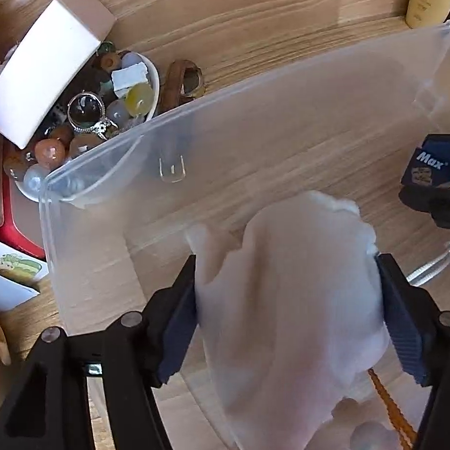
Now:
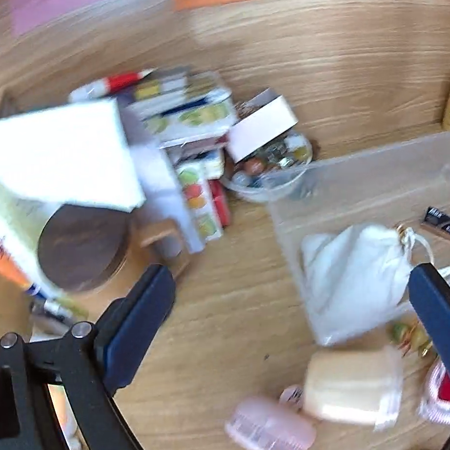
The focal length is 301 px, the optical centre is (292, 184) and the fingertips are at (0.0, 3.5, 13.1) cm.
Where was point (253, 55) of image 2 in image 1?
out of view
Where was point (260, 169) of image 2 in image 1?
[61, 154]
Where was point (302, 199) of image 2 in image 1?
[166, 180]
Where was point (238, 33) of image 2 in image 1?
out of view
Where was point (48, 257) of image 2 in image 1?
out of view
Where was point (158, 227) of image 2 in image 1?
out of view
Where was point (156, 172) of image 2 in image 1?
out of view
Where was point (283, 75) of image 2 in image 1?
out of view
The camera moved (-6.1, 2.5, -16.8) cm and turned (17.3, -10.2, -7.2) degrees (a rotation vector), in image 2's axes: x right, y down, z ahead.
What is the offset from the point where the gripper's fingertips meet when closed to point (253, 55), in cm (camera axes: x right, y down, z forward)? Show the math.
In image 1: out of view, so can't triangulate
Depth by eye: about 31.0 cm
Right of the camera: about -4.3 cm
Down from the camera: about -14.2 cm
From the fingertips = (right, down, depth) - fingertips = (-4.3, -14.2, 31.0) - (0.0, 3.5, 13.1) = (-4.3, -17.7, 17.9) cm
Between the fingers? no
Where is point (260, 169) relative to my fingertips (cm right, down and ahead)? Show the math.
In image 1: (61, 154)
Lens distortion: too large to triangulate
Depth by eye: about 30.3 cm
Right of the camera = (x - centre x) * depth / focal length = (260 - 292) * 30.3 / 301 = -3.2 cm
Down from the camera = (y - centre y) * depth / focal length = (169 - 184) * 30.3 / 301 = -1.5 cm
From the fingertips = (right, down, depth) - fingertips = (-3.2, -1.5, 30.3) - (0.0, 3.5, 13.1) = (-3.2, -5.0, 17.2) cm
Between the fingers? no
